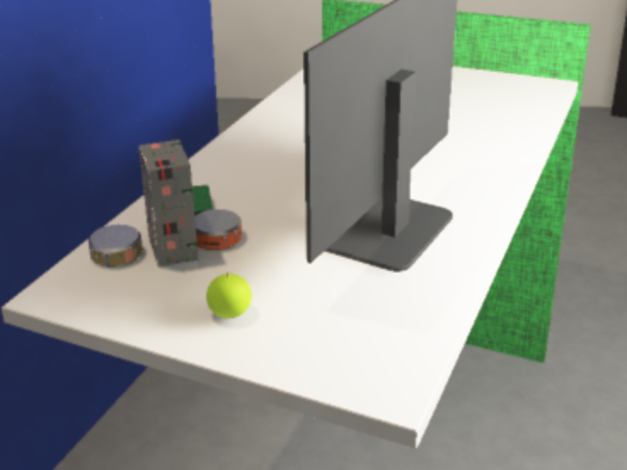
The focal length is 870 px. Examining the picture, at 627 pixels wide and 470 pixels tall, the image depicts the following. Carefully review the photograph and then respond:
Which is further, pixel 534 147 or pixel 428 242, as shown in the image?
pixel 534 147

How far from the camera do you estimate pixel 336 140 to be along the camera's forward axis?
1.220 meters

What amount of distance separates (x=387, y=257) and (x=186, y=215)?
1.058 ft

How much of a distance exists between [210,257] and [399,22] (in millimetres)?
475

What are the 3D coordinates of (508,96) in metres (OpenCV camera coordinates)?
(0.444, -0.317, 1.994)

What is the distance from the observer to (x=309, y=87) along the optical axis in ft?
3.648

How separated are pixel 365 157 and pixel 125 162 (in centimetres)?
99.4

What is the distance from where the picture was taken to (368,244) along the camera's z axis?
142.4 cm

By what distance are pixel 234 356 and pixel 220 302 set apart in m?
0.083

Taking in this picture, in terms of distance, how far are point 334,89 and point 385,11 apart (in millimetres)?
169

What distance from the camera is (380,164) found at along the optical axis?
4.530 feet

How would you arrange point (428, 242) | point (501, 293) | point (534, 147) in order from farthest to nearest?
point (501, 293)
point (534, 147)
point (428, 242)

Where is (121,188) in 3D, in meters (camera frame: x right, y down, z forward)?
(-0.478, -0.116, 2.160)

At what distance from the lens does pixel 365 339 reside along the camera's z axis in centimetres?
122.7

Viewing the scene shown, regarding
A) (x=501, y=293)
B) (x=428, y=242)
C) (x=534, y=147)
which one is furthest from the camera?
(x=501, y=293)

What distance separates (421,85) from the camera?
4.760 ft

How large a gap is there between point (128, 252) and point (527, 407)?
1341 mm

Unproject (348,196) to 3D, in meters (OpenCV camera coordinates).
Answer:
(0.052, -0.057, 1.303)

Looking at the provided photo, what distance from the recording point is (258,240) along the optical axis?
1.454 meters

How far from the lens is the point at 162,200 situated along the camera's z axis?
52.34 inches

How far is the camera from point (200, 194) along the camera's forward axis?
1.532 meters
